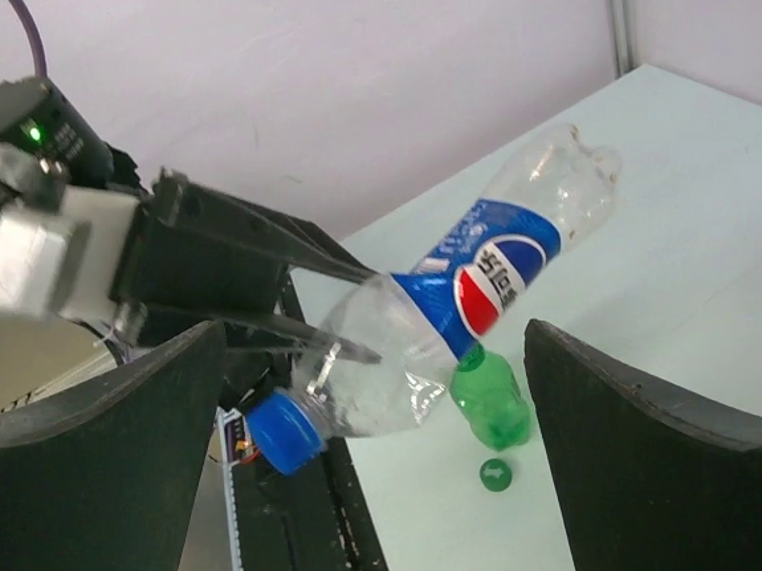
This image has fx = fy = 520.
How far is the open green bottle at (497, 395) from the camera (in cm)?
48.6
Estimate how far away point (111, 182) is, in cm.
29.3
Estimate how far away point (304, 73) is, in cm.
76.7
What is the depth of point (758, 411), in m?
0.459
